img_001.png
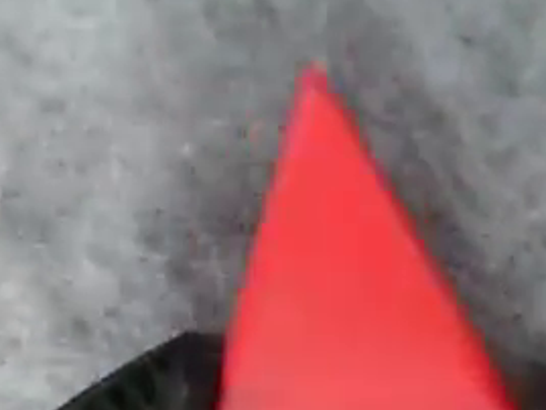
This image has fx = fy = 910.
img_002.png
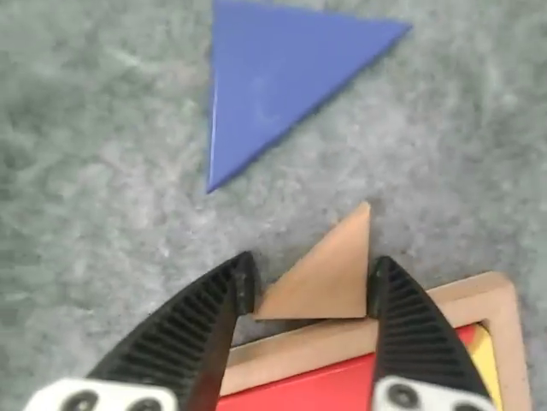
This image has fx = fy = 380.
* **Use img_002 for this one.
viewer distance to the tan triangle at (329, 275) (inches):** 4
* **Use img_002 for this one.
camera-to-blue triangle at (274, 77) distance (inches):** 4
